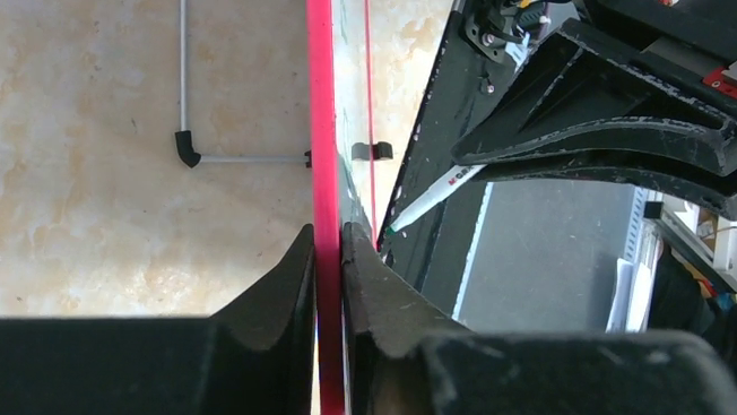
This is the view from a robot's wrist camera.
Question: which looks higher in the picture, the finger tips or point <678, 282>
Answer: The finger tips

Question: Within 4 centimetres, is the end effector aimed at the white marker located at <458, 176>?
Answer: Nope

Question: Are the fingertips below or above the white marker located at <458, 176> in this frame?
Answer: Below

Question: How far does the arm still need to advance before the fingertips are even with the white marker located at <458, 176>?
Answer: ~0.08 metres

